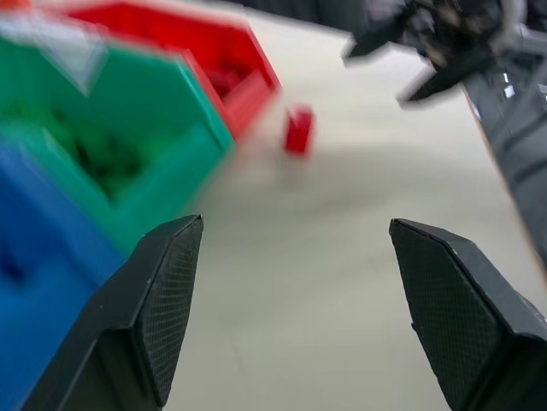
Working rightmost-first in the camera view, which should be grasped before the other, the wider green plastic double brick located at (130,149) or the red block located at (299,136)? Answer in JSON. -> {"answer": "the red block"}
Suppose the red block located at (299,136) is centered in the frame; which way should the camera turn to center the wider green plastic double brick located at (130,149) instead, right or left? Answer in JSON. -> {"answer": "left"}
